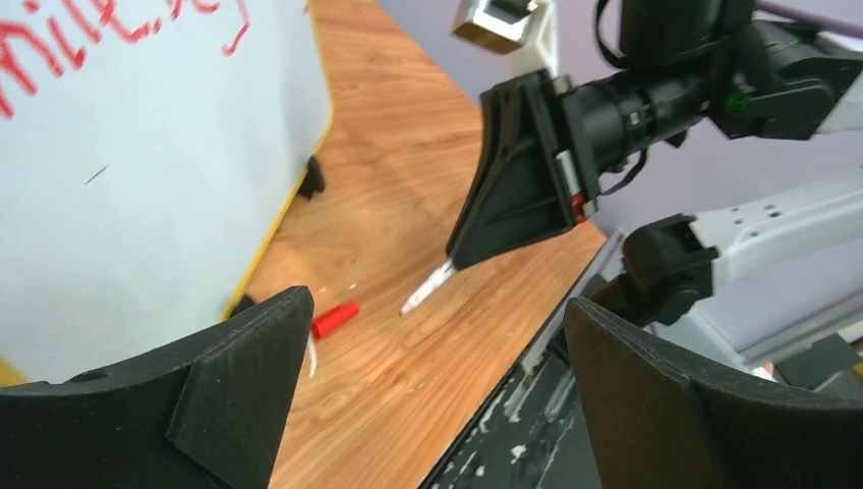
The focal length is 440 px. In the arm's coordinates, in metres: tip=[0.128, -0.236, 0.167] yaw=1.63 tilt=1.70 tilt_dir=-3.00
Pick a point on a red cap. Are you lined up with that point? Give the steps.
Red cap: pixel (337, 316)
Where the gripper would land if lowered vertically: (283, 466)
Error right in the picture ≈ 0.007 m
Error up in the picture ≈ 0.103 m
Picture right, in the arm's axes = (cos(yaw), sin(yaw)) = (cos(1.63), sin(1.63)) = (-0.059, 0.998)
Picture up, in the arm's axes = (-sin(yaw), cos(yaw)) = (-0.998, -0.059)
Move = error right × picture right + error up × picture up = 0.007 × (-0.059, 0.998) + 0.103 × (-0.998, -0.059) = (-0.103, 0.001) m
Target = tip + move = (0.128, -0.236) + (-0.103, 0.001) = (0.025, -0.235) m
Distance to move = √((-0.103)² + 0.001²) = 0.103 m
Lined up (within 0.02 m)? 0.103 ≥ 0.02, so no
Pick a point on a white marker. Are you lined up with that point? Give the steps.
White marker: pixel (445, 272)
Where the gripper would land if lowered vertically: (283, 466)
Error right in the picture ≈ 0.052 m
Error up in the picture ≈ 0.110 m
Picture right, in the arm's axes = (cos(yaw), sin(yaw)) = (cos(1.63), sin(1.63)) = (-0.059, 0.998)
Picture up, in the arm's axes = (-sin(yaw), cos(yaw)) = (-0.998, -0.059)
Move = error right × picture right + error up × picture up = 0.052 × (-0.059, 0.998) + 0.110 × (-0.998, -0.059) = (-0.113, 0.045) m
Target = tip + move = (0.128, -0.236) + (-0.113, 0.045) = (0.015, -0.191) m
Distance to move = √((-0.113)² + 0.045²) = 0.122 m
Lined up (within 0.02 m)? 0.122 ≥ 0.02, so no
